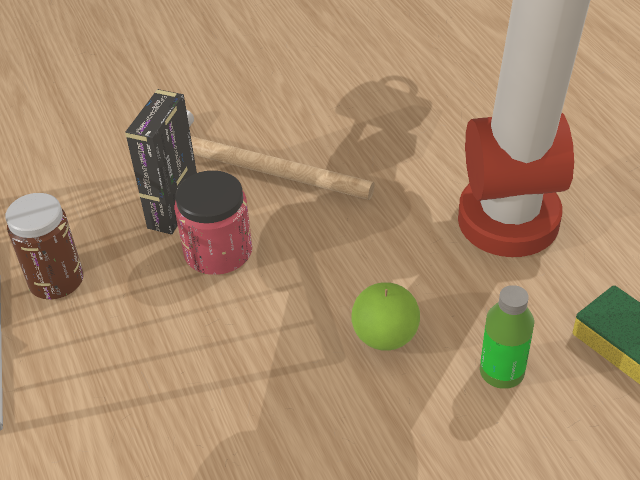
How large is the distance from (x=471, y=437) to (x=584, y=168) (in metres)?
0.47

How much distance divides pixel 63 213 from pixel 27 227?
5.3cm

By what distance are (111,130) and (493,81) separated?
0.57 m

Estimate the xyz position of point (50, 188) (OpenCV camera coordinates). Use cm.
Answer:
(-37.2, -7.1, 138.2)

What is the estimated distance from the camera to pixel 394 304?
1.12m

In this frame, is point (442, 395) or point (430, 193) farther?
point (430, 193)

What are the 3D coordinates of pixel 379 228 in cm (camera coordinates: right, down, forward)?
(7.8, -1.5, 130.6)

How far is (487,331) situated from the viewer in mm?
1080

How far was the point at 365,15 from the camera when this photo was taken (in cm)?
164.7

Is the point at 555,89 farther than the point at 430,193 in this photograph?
No

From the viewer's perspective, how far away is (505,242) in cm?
124.0

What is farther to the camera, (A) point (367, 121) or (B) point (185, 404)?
(A) point (367, 121)

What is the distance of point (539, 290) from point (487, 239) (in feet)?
0.29

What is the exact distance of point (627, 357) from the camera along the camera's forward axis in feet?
3.65

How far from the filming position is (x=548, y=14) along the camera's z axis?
0.99m

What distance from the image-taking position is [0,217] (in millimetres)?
1346

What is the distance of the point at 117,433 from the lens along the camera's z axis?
1.10 meters
